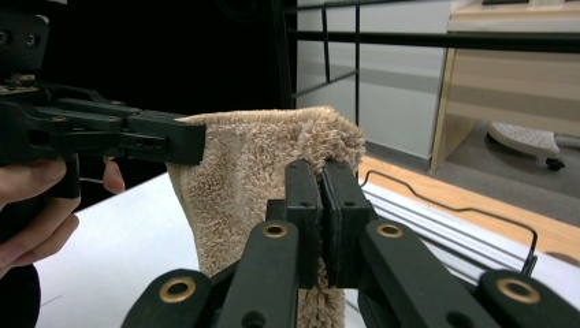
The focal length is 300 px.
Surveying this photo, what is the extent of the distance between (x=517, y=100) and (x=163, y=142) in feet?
4.571

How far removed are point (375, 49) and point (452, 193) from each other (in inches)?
45.63

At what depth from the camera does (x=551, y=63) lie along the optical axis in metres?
1.032

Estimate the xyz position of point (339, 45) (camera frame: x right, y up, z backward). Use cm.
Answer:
(25.9, 60.5, -151.9)

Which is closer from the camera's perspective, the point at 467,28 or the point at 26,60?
the point at 26,60

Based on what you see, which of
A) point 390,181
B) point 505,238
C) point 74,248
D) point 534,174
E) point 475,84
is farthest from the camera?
point 534,174

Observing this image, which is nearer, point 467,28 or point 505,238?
point 505,238

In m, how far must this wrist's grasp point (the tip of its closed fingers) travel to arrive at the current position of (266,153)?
0.028

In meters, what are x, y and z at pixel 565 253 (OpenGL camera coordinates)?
(0.313, -0.102, -0.335)

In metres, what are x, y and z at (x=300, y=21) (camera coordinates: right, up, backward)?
(0.061, 0.803, -1.668)

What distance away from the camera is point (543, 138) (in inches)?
57.46

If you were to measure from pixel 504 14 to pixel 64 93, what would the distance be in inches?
52.32

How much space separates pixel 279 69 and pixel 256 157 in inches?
59.48

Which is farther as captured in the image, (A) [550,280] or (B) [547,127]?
(B) [547,127]

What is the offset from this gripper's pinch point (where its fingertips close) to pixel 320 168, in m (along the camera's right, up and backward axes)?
(0.002, 0.005, 0.010)

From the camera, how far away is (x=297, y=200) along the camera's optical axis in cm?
7.7

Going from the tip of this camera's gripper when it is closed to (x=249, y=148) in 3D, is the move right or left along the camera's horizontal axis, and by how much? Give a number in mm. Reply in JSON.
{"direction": "left", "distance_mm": 27}

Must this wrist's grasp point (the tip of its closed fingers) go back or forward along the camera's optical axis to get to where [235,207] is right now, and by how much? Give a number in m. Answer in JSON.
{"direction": "forward", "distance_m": 0.039}

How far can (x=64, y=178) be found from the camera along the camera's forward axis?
0.157m

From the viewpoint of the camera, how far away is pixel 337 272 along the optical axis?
0.258 feet

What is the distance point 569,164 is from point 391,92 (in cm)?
92.7

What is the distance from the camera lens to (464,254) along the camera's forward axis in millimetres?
330

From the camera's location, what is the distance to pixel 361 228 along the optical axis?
7.5cm

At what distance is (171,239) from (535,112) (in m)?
1.345

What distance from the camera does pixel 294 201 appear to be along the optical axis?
7.7cm

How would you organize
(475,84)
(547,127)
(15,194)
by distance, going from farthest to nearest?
(475,84), (547,127), (15,194)

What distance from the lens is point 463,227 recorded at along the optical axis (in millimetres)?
366
